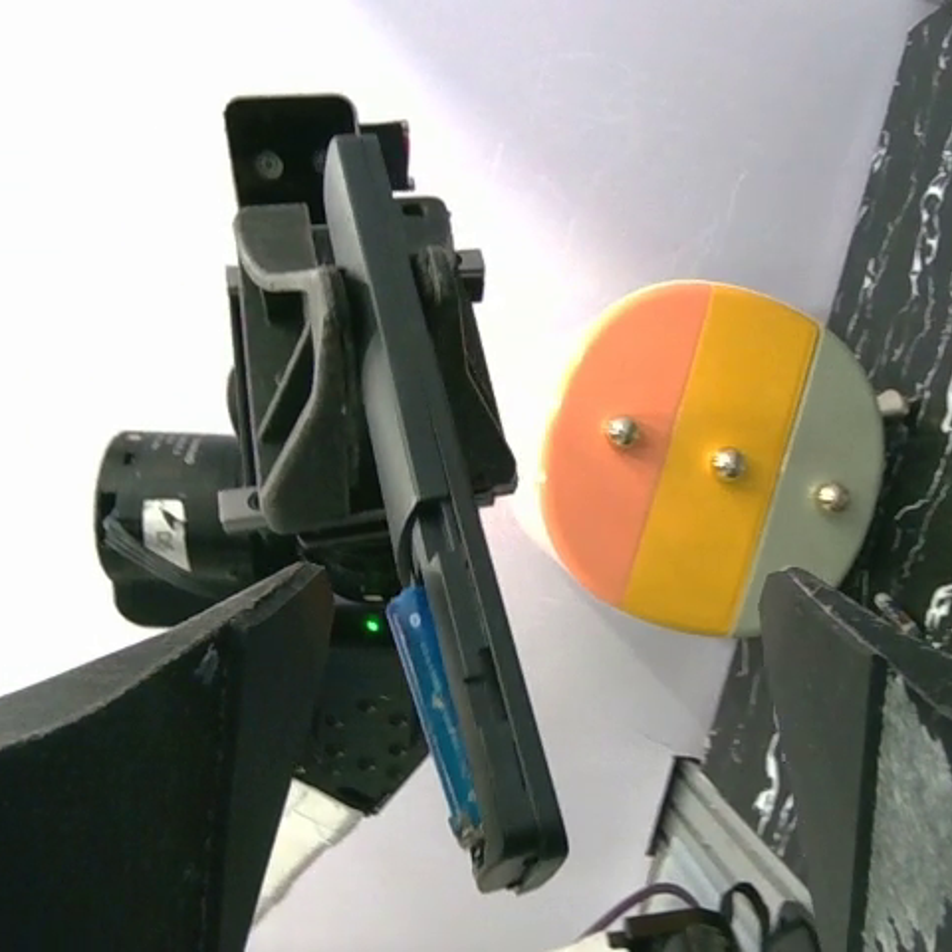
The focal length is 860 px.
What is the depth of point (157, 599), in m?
0.309
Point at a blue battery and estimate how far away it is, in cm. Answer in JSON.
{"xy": [407, 609], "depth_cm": 14.5}
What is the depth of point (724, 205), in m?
0.762
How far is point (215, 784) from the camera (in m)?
0.100
